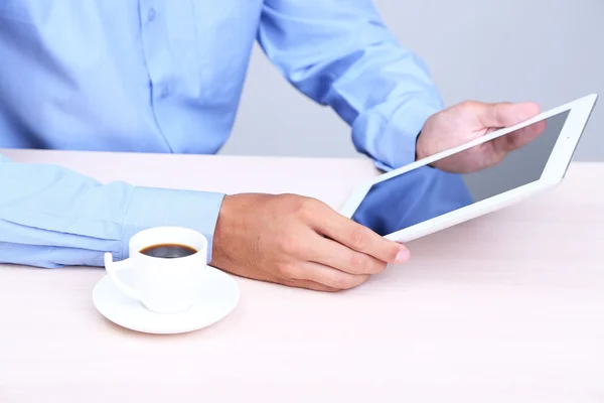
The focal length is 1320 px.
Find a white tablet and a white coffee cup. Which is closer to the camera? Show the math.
White tablet: at (476, 190), depth ≈ 120.1 cm
White coffee cup: at (162, 271), depth ≈ 98.9 cm
Comparison: 98.9 < 120.1
Closer to the camera: white coffee cup
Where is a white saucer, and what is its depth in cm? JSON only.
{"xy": [164, 323], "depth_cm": 99.1}
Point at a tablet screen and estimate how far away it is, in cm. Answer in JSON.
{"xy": [454, 187], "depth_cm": 128.9}
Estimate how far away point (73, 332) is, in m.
0.994
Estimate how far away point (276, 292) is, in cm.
106.3
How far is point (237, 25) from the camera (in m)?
1.442
